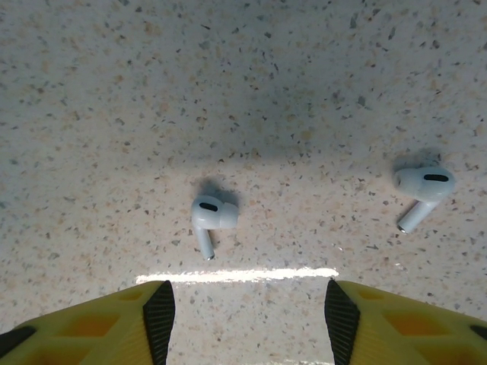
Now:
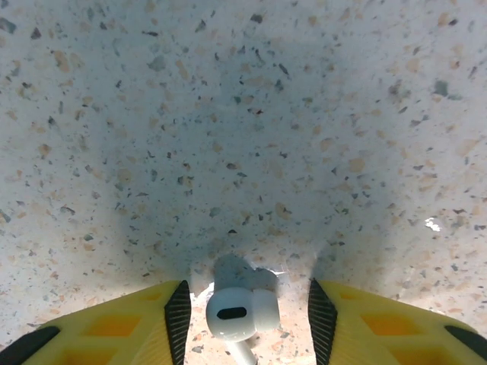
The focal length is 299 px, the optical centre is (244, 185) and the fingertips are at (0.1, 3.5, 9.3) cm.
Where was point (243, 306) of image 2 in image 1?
[216, 206]
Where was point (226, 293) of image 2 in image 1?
[207, 197]
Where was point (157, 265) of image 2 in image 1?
[166, 173]
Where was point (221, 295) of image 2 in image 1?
[203, 197]
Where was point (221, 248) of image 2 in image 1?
[211, 170]
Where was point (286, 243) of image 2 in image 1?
[253, 176]
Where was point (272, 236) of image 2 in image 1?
[245, 170]
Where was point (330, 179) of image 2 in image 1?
[289, 140]
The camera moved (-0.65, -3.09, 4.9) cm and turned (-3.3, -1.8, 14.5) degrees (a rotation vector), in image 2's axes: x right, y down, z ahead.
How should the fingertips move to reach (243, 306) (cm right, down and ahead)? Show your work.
Same point in image 1: (216, 206)
Lens distortion: small
With the camera's turn undone = (216, 206) rotated by (3.3, 1.8, -14.5) degrees = (229, 194)
Shift in y = 194 - 306 = -112 px
Pixels from centre = 194 - 185 = 9 px
Depth = (focal length * move down - pixels from centre * move ahead) / shift = (299 * (-3.09) - 9 * 4.9) / (-112) = (-923.91 - 44.1) / (-112) = -968.01 / (-112) = 8.6 cm
Right of the camera = (x - centre x) * depth / focal length = (243 - 244) * 8.6 / 299 = 0.0 cm
Down from the camera = (y - centre y) * depth / focal length = (306 - 185) * 8.6 / 299 = 3.5 cm
From the fingertips = (right, down, depth) - fingertips = (0.0, 3.5, 8.6) - (0.1, 3.5, 9.3) = (-0.1, 0.0, -0.7) cm
Between the fingers? yes
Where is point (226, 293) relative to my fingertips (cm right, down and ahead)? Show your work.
Same point in image 1: (207, 197)
Lens distortion: small
With the camera's turn undone = (207, 197) rotated by (3.3, 1.8, -14.5) degrees = (218, 188)
Shift in y = 188 - 293 = -105 px
Pixels from centre = 188 - 185 = 3 px
Depth = (focal length * move down - pixels from centre * move ahead) / shift = (299 * (-3.09) - 3 * 4.9) / (-105) = (-923.91 - 14.7) / (-105) = -938.61 / (-105) = 8.9 cm
Right of the camera = (x - centre x) * depth / focal length = (226 - 244) * 8.9 / 299 = -0.5 cm
Down from the camera = (y - centre y) * depth / focal length = (293 - 185) * 8.9 / 299 = 3.2 cm
From the fingertips = (right, down, depth) - fingertips = (-0.5, 3.2, 8.9) - (0.1, 3.5, 9.3) = (-0.6, -0.3, -0.4) cm
Between the fingers? yes
